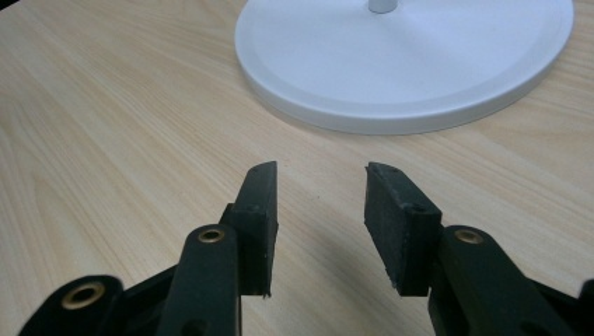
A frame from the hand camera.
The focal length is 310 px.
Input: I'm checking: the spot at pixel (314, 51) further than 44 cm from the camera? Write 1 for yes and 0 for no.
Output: 0
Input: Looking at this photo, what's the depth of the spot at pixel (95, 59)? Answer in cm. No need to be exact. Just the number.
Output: 25
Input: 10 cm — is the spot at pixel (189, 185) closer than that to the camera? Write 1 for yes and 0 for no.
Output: 0
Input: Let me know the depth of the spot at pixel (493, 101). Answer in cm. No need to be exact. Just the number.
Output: 15
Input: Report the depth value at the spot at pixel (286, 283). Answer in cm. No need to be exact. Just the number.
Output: 13
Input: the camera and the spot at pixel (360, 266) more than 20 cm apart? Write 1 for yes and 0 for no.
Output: 0
